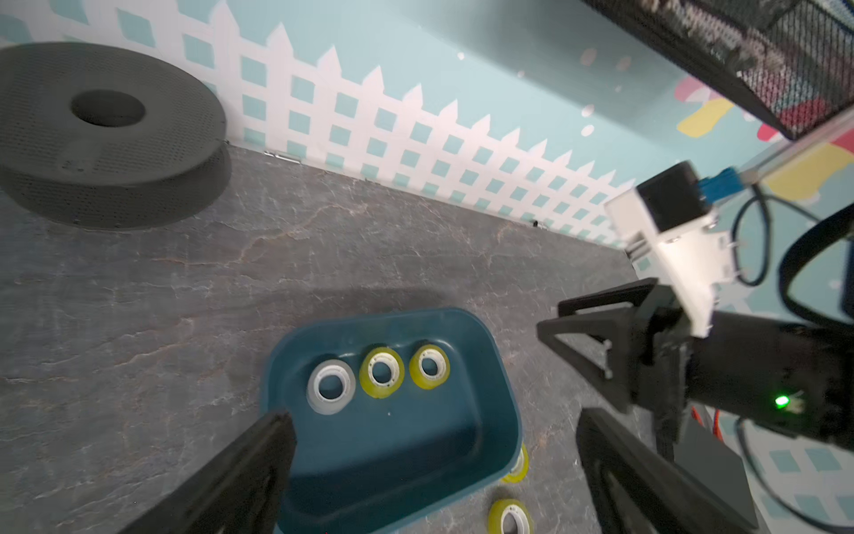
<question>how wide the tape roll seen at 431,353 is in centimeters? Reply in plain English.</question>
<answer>5.1cm wide.</answer>
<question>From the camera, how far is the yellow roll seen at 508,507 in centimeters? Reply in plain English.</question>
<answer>31.6cm, roughly.</answer>
